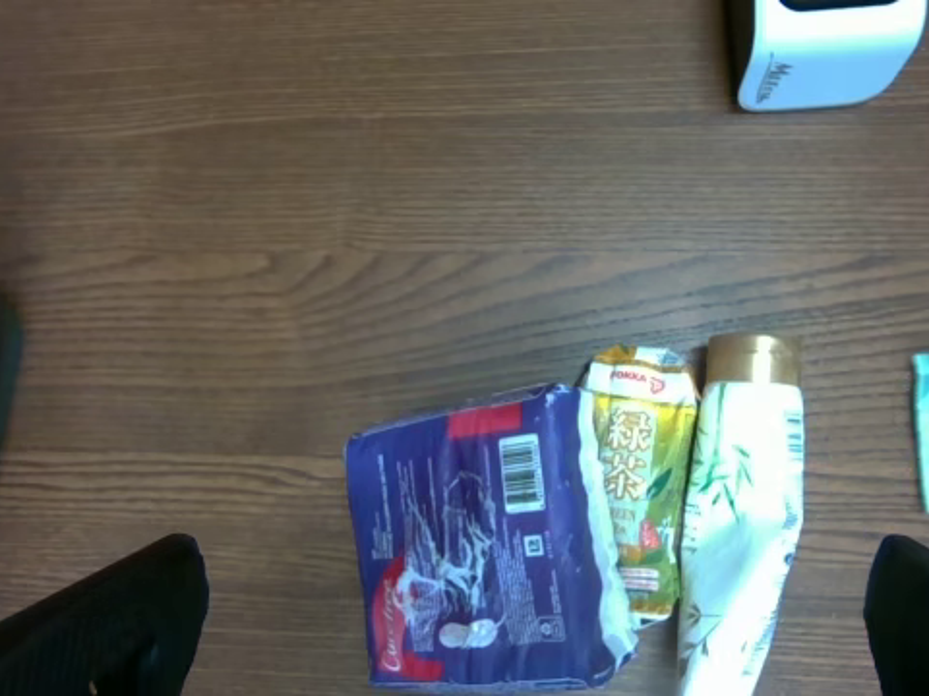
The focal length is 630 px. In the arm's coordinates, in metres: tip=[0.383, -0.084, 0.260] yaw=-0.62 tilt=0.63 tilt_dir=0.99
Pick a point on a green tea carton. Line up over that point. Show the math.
Green tea carton: pixel (639, 482)
Going straight down, the gripper lands at: (534, 499)
Gap right in the image ≈ 0.051 m
Gap up in the image ≈ 0.007 m
Image right, in the arm's axes = (cos(yaw), sin(yaw)) = (cos(-0.62), sin(-0.62)) = (0.814, -0.581)
Image up, in the arm's axes = (-sin(yaw), cos(yaw)) = (0.581, 0.814)
Move = gap right × image right + gap up × image up = 0.051 × (0.814, -0.581) + 0.007 × (0.581, 0.814) = (0.046, -0.024) m
New position = tip + move = (0.383, -0.084) + (0.046, -0.024) = (0.429, -0.108) m
Length of the move = √(0.046² + (-0.024)²) = 0.052 m
Lined up to begin with (within 0.02 m)? 0.052 ≥ 0.02, so no
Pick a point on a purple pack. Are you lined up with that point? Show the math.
Purple pack: pixel (482, 542)
Going straight down, the gripper lands at: (534, 499)
Gap right in the image ≈ -0.022 m
Gap up in the image ≈ -0.018 m
Image right, in the arm's axes = (cos(yaw), sin(yaw)) = (cos(-0.62), sin(-0.62)) = (0.814, -0.581)
Image up, in the arm's axes = (-sin(yaw), cos(yaw)) = (0.581, 0.814)
Move = gap right × image right + gap up × image up = -0.022 × (0.814, -0.581) + (-0.018) × (0.581, 0.814) = (-0.028, -0.002) m
New position = tip + move = (0.383, -0.084) + (-0.028, -0.002) = (0.355, -0.086) m
Length of the move = √((-0.028)² + (-0.002)²) = 0.028 m
Lined up (within 0.02 m)? 0.028 ≥ 0.02, so no
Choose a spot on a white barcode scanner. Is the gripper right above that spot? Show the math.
White barcode scanner: pixel (829, 47)
Going straight down, the gripper lands at: (534, 499)
Gap right in the image ≈ 0.155 m
Gap up in the image ≈ 0.234 m
Image right, in the arm's axes = (cos(yaw), sin(yaw)) = (cos(-0.62), sin(-0.62)) = (0.814, -0.581)
Image up, in the arm's axes = (-sin(yaw), cos(yaw)) = (0.581, 0.814)
Move = gap right × image right + gap up × image up = 0.155 × (0.814, -0.581) + 0.234 × (0.581, 0.814) = (0.262, 0.100) m
New position = tip + move = (0.383, -0.084) + (0.262, 0.100) = (0.645, 0.016) m
Length of the move = √(0.262² + 0.100²) = 0.280 m
Lined up (within 0.02 m)? 0.280 ≥ 0.02, so no
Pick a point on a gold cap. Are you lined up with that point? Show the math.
Gold cap: pixel (751, 360)
Going straight down, the gripper lands at: (534, 499)
Gap right in the image ≈ 0.109 m
Gap up in the image ≈ 0.067 m
Image right, in the arm's axes = (cos(yaw), sin(yaw)) = (cos(-0.62), sin(-0.62)) = (0.814, -0.581)
Image up, in the arm's axes = (-sin(yaw), cos(yaw)) = (0.581, 0.814)
Move = gap right × image right + gap up × image up = 0.109 × (0.814, -0.581) + 0.067 × (0.581, 0.814) = (0.128, -0.009) m
New position = tip + move = (0.383, -0.084) + (0.128, -0.009) = (0.511, -0.093) m
Length of the move = √(0.128² + (-0.009)²) = 0.128 m
Lined up (within 0.02 m)? 0.128 ≥ 0.02, so no
